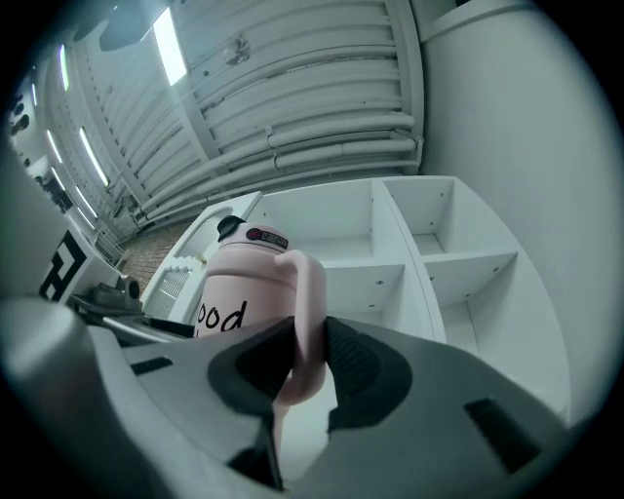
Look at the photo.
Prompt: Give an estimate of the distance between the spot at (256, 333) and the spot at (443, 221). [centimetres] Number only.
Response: 63.8

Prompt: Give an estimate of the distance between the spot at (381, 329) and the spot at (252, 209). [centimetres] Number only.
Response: 47.2

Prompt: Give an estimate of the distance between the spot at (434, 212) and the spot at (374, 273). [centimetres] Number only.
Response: 42.3

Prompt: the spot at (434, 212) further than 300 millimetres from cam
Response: yep

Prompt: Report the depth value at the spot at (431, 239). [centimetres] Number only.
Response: 48.1

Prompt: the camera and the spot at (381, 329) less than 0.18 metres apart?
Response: yep

